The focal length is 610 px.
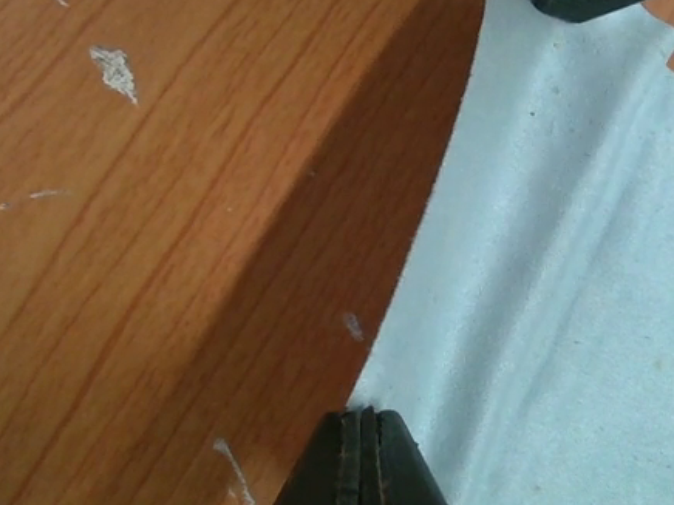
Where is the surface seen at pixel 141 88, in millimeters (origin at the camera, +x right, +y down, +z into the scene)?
(-40, -33, 122)

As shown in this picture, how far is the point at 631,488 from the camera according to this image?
140 millimetres

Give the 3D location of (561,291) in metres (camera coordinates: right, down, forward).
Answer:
(0.052, 0.009, 0.138)

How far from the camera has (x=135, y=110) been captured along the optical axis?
0.398ft

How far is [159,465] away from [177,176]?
56 mm

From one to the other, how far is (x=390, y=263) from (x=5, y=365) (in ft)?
0.25

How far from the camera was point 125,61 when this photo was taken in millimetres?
122

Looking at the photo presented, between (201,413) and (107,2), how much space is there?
0.09 m

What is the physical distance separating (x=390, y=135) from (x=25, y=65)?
2.97 inches

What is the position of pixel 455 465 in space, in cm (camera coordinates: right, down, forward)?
(2.5, 4.4, 12.7)

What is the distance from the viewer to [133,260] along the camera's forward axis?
11.9 centimetres

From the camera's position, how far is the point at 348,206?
0.428 feet

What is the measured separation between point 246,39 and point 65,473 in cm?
9.3

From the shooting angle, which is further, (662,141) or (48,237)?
(662,141)

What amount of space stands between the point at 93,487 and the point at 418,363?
0.07 metres

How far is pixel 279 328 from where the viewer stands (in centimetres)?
12.4

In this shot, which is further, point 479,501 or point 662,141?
point 662,141

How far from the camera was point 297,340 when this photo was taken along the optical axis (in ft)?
0.41

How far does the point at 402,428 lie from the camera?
86mm

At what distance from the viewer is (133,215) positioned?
0.12 m

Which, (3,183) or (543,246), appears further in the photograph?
(543,246)
